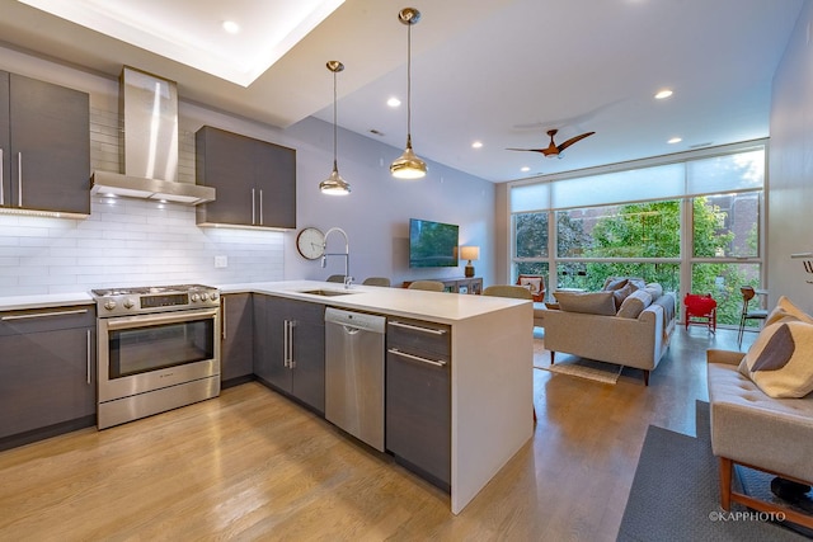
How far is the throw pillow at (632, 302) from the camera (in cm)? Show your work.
Edge pixels: (618, 317), (646, 290)
True size ≈ 37.5 cm
Size in the image = sqrt((646 - 618)^2 + (317 - 290)^2) = 39 px
Focal length ≈ 330 px
Distance from the camera = focal length * true size / size in the image = 330 * 37.5 / 39 = 317.3 cm
